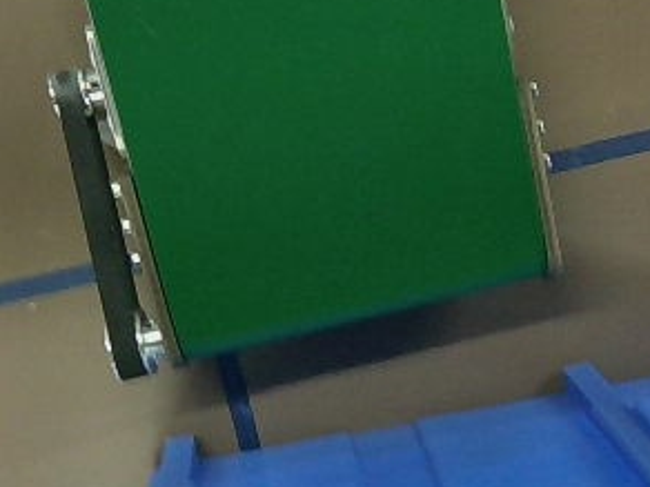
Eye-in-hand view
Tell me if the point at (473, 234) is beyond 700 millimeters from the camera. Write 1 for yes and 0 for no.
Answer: 0
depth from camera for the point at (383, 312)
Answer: 412 millimeters
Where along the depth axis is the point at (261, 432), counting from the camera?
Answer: 494 millimeters
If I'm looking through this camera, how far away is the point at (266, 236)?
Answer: 398 millimeters
